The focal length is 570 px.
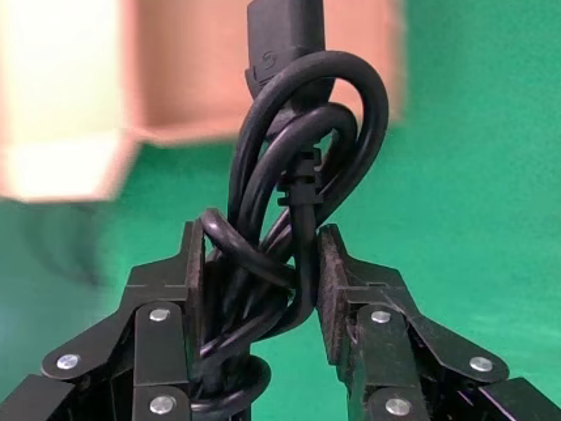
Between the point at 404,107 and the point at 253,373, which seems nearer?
the point at 253,373

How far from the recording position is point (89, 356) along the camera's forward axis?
0.107m

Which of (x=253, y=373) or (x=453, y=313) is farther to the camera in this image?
(x=453, y=313)

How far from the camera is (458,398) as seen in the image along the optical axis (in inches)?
4.41

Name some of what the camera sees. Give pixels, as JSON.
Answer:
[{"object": "power cord", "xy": [298, 169]}]

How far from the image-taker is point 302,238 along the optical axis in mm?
158

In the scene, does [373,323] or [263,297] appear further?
[263,297]

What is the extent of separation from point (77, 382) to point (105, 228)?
1.248ft

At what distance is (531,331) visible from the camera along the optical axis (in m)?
0.399

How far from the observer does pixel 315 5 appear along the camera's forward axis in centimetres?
16.0

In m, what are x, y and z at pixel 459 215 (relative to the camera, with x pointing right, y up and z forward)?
(0.122, -0.004, 0.406)

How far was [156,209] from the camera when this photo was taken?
454mm

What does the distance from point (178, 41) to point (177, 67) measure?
0.065ft

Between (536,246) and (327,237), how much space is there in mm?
283

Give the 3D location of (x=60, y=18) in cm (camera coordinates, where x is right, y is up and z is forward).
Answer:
(-17.6, 15.3, 44.6)

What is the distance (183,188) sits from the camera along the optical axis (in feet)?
1.470

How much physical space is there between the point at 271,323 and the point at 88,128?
1.092 ft

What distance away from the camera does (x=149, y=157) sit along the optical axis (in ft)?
1.487
